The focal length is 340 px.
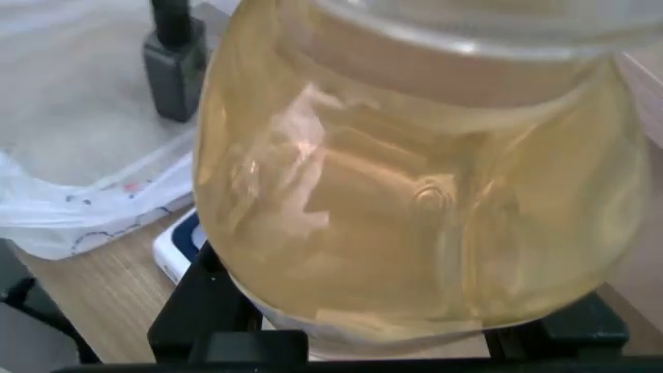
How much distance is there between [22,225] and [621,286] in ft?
2.307

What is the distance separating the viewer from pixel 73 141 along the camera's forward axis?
0.346 m

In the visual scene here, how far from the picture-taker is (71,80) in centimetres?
37.2

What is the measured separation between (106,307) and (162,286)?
4.6 cm

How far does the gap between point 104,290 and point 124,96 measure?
214 millimetres

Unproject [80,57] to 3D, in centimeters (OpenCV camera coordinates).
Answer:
(-28.8, -14.8, 38.6)

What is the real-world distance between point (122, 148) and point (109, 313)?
6.54 inches

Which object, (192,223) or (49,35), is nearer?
(192,223)

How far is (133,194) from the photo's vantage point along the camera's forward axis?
27.8cm

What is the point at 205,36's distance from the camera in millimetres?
340

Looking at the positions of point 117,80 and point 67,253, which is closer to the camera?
point 67,253

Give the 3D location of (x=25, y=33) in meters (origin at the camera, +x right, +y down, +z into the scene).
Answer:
(-0.345, -0.172, 0.380)

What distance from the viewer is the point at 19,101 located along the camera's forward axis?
348mm

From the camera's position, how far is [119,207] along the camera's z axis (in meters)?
0.273

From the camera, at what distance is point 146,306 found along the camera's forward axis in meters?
0.299

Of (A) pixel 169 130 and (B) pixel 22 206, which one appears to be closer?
(B) pixel 22 206

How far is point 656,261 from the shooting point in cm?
43.6

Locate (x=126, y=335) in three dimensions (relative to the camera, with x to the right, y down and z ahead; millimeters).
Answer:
(-174, 128, 287)

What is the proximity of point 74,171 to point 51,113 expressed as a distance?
7.5 centimetres

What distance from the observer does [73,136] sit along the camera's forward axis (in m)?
0.348

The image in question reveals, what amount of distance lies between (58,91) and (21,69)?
0.149ft
